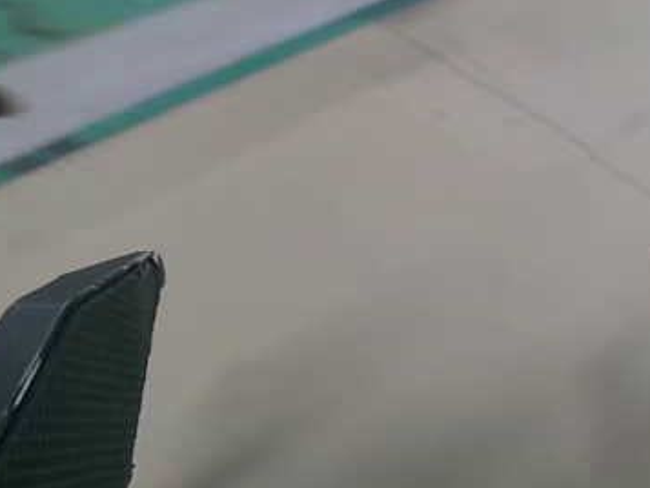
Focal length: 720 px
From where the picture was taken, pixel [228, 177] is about 19.0 cm away.
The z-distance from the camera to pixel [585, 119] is 20.9 cm.
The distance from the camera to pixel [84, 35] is 18.2 cm.
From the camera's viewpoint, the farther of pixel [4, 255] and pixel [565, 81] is pixel [565, 81].
